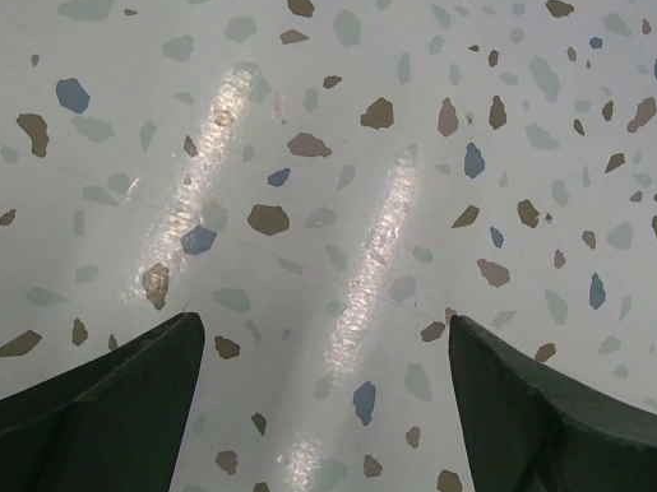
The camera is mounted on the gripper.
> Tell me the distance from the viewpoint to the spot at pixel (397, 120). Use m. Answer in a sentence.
It's 0.253 m away.
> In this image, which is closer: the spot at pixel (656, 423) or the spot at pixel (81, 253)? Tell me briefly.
The spot at pixel (656, 423), it seems.
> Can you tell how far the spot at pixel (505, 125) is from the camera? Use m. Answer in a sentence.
That's 0.268 m.
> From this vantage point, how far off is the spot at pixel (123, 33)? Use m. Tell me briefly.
About 0.225 m.
